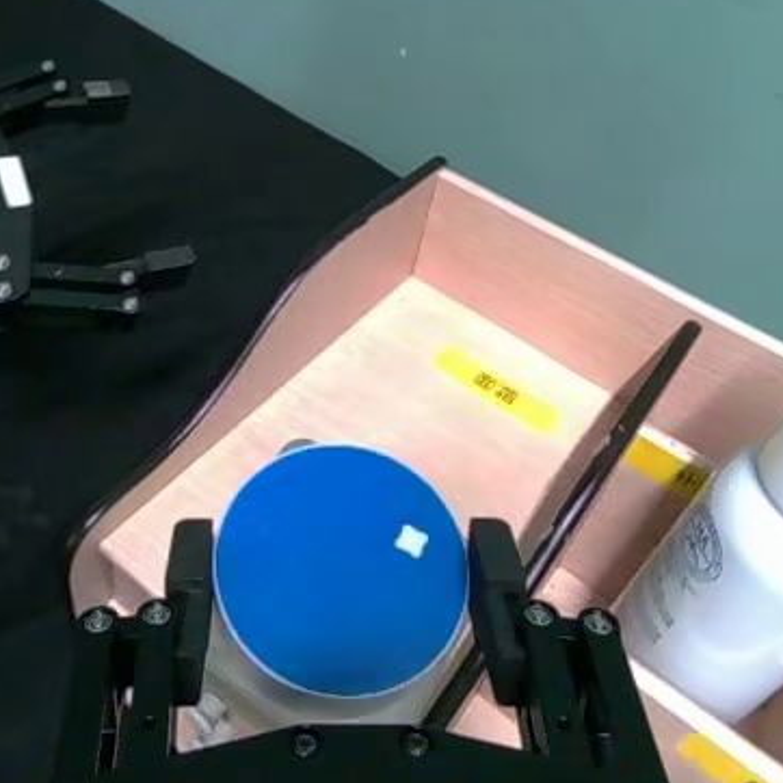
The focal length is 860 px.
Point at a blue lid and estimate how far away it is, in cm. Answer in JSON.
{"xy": [338, 548], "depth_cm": 16.1}
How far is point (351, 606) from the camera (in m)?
0.155
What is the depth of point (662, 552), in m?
0.231
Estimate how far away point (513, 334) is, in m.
0.339
